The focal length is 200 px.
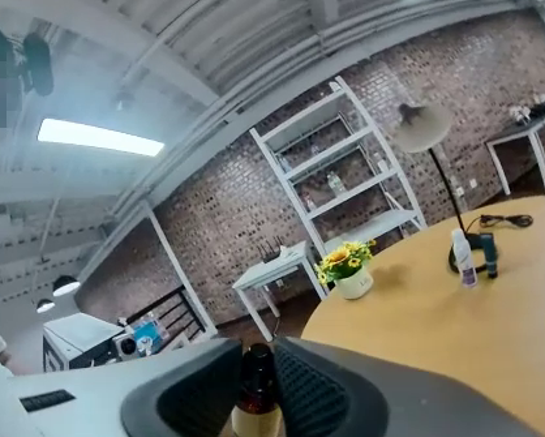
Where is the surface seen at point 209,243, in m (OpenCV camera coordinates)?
(-0.964, 0.370, 2.877)

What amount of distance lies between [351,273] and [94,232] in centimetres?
501.9

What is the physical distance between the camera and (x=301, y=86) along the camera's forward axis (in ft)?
7.693

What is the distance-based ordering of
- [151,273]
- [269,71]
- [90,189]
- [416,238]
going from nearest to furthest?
1. [416,238]
2. [269,71]
3. [90,189]
4. [151,273]

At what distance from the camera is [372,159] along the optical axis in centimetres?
221.5

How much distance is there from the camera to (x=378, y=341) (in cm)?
38.0

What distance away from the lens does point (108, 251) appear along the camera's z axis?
3523 mm

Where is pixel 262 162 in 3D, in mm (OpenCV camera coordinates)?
(-125, -746, 2575)

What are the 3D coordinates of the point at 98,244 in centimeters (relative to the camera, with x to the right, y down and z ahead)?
(-407.6, 53.1, 360.3)

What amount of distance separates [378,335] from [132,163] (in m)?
3.492

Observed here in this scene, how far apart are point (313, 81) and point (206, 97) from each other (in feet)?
4.507

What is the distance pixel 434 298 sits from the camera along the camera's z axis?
397mm

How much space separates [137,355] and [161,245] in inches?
138.44

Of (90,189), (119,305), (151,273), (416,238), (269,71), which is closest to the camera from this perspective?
(416,238)

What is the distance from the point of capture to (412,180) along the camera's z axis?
2.142 metres

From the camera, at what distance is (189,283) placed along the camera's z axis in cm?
290.1

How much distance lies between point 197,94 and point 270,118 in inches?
40.10

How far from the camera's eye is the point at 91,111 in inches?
56.36

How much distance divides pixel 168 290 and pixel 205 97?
3.183 meters

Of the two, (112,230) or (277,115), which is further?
(112,230)

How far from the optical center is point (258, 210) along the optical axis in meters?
2.644

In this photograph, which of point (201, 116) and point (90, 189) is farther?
point (90, 189)

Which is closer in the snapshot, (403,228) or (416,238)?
(416,238)
